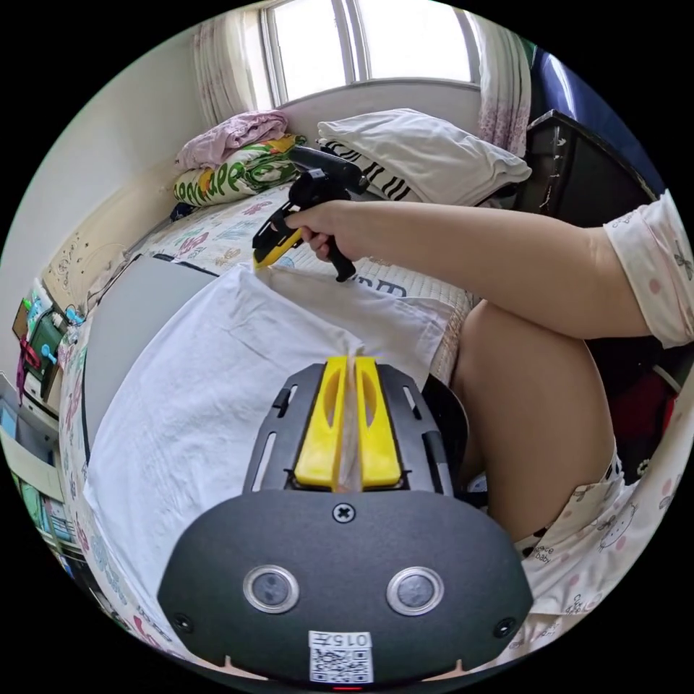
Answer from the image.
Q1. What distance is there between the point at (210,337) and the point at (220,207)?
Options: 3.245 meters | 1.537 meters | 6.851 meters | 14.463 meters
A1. 1.537 meters

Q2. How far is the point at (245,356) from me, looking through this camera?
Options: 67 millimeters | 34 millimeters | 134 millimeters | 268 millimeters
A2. 268 millimeters

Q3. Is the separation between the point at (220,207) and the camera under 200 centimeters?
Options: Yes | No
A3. Yes

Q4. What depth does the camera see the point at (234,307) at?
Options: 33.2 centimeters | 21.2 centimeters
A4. 33.2 centimeters

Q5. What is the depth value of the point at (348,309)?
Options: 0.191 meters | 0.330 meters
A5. 0.330 meters

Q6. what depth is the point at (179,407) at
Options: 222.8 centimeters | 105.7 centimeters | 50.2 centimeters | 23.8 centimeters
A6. 23.8 centimeters

